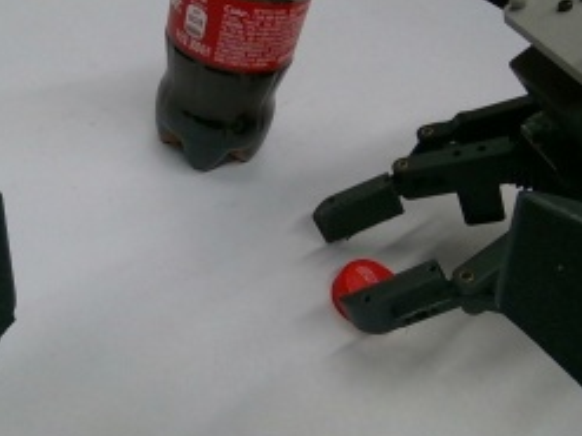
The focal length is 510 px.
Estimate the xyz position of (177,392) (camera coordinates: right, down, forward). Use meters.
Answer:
(-0.042, 0.065, 0.187)

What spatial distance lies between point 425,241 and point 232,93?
0.412 ft

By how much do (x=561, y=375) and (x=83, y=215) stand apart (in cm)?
22.6

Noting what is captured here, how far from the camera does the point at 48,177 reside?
0.752 ft

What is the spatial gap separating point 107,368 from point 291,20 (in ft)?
0.531

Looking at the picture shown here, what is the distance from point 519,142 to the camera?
0.222m

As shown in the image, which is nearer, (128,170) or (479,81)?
(128,170)

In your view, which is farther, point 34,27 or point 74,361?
point 34,27

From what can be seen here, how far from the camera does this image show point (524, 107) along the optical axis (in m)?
0.231

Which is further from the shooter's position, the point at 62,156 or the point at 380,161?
the point at 380,161

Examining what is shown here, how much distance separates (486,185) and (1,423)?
211 mm

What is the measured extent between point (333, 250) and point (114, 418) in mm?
126

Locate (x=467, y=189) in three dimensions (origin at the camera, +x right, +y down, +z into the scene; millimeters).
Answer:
(76, -13, 236)

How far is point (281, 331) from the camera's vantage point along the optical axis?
0.710ft

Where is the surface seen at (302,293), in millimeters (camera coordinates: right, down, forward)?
(4, 34, 233)

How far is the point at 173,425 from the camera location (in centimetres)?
17.9

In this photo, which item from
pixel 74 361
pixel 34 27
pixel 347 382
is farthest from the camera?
pixel 34 27

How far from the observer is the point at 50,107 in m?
0.258

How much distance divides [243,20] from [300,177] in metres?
0.096

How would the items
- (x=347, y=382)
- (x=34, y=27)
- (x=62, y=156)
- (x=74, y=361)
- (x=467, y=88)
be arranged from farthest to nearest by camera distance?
(x=467, y=88), (x=34, y=27), (x=62, y=156), (x=347, y=382), (x=74, y=361)

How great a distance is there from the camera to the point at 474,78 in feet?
1.332

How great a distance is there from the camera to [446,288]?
0.200 metres

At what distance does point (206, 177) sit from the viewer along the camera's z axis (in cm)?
26.0
